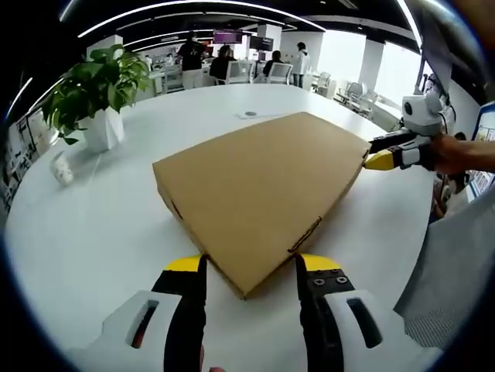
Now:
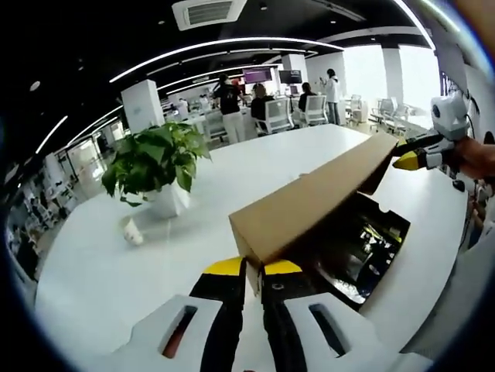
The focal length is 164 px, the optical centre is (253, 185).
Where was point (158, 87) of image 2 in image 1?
[125, 43]
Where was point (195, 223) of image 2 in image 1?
[123, 155]
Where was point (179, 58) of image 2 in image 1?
[153, 14]
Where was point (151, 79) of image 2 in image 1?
[119, 34]
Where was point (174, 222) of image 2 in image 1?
[104, 155]
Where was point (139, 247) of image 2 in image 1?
[68, 187]
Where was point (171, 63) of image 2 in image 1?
[143, 18]
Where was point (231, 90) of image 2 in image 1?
[196, 47]
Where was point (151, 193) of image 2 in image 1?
[84, 121]
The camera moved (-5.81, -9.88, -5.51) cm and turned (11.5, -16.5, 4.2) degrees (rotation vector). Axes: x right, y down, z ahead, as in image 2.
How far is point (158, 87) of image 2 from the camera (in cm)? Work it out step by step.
Match in image 1: (125, 43)
Lens distortion: too large to triangulate
Depth by eye ≈ 458.1 cm
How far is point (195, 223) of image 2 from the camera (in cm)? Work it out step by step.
Match in image 1: (123, 155)
Lens distortion: too large to triangulate
Depth by eye ≈ 46.5 cm
